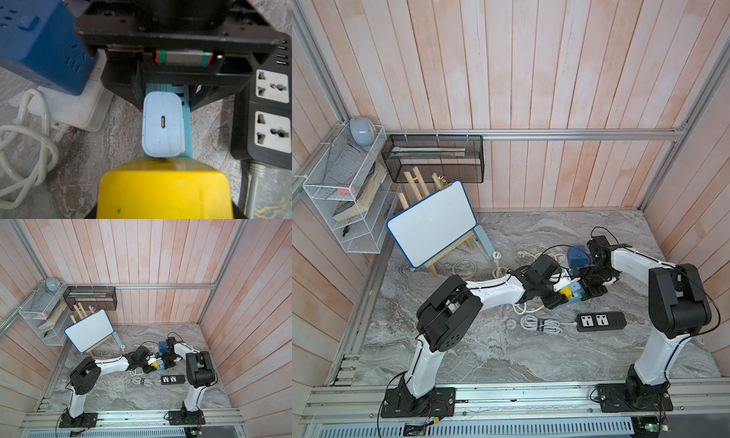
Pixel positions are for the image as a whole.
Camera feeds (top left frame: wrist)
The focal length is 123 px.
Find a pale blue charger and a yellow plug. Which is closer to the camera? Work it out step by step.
Pale blue charger: pixel (163, 125), depth ≈ 8.3 cm
Yellow plug: pixel (164, 193), depth ≈ 4.8 cm
Depths: 4.8 < 8.3
Answer: yellow plug
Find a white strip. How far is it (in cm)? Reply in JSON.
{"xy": [73, 110], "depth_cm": 13.4}
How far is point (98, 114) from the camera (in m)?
0.14
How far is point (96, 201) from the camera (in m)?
0.13
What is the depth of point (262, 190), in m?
0.13
